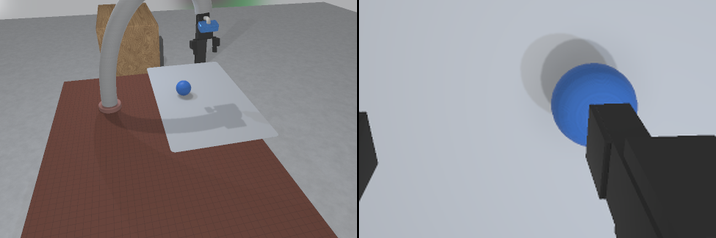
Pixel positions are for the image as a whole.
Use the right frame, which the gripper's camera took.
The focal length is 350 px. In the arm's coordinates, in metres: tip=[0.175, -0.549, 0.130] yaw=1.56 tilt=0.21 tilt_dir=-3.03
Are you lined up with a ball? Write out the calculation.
Ball: at (586, 93)
Spot straight below the gripper: (503, 42)
Error right in the image ≈ 0.060 m
Error up in the image ≈ -0.029 m
Image right, in the arm's axes = (cos(yaw), sin(yaw)) = (cos(1.56), sin(1.56)) = (0.011, 1.000)
Image up, in the arm's axes = (-sin(yaw), cos(yaw)) = (-1.000, 0.011)
Move = error right · image right + error up · image up = 0.060 · (0.011, 1.000) + (-0.029) · (-1.000, 0.011) = (0.030, 0.060) m
New position = tip + move = (0.175, -0.549) + (0.030, 0.060) = (0.205, -0.489) m
Length of the move = √(0.030² + 0.060²) = 0.067 m
Lined up (within 0.02 m)? 0.067 ≥ 0.02, so no
